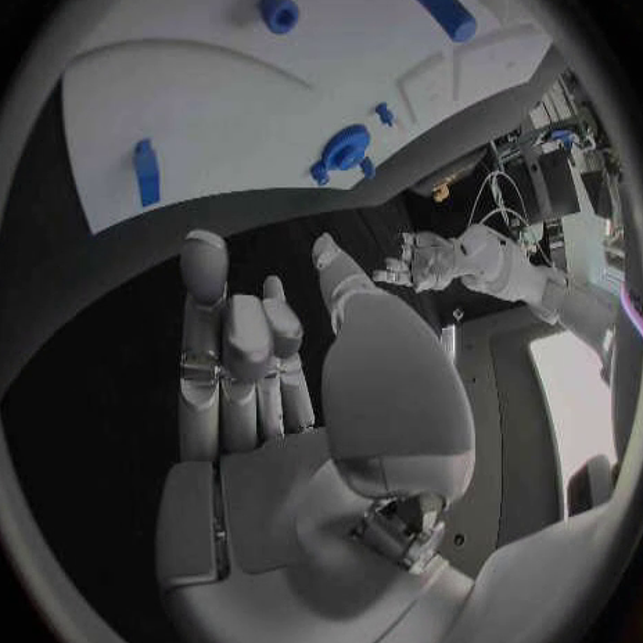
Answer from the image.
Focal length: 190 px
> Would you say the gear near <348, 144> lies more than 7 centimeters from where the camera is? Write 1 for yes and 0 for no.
1
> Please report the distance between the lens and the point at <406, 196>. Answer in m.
About 2.063 meters from the camera.
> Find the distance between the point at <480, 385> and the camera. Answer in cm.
Somewhere near 143.2 centimeters.
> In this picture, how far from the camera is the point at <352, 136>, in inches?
Somewhere near 6.2 inches.
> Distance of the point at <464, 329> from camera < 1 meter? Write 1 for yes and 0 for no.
0
